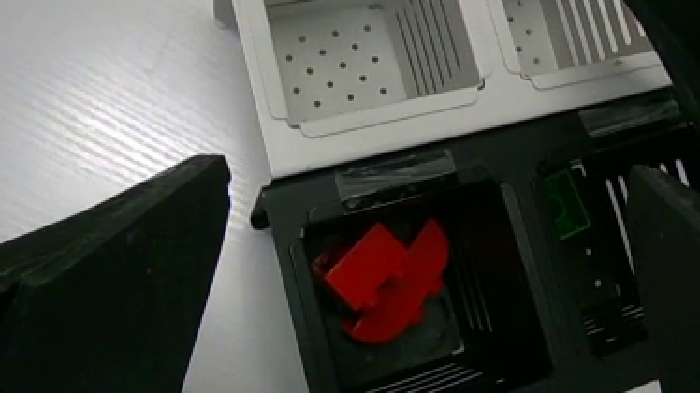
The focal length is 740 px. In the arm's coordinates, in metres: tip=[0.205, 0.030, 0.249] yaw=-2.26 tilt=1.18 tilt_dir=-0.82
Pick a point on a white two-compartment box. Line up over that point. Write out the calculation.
White two-compartment box: at (418, 10)
Spot straight below the gripper: (325, 235)
Error right in the picture ≈ 0.040 m
Error up in the picture ≈ 0.106 m
Picture right, in the arm's axes = (cos(yaw), sin(yaw)) = (cos(-2.26), sin(-2.26)) = (-0.636, -0.772)
Picture up, in the arm's axes = (-sin(yaw), cos(yaw)) = (0.772, -0.636)
Move = error right × picture right + error up × picture up = 0.040 × (-0.636, -0.772) + 0.106 × (0.772, -0.636) = (0.056, -0.098) m
Target = tip + move = (0.205, 0.030) + (0.056, -0.098) = (0.261, -0.068) m
Length of the move = √(0.056² + (-0.098)²) = 0.113 m
Lined up before the move (within 0.02 m)? 0.113 ≥ 0.02, so no
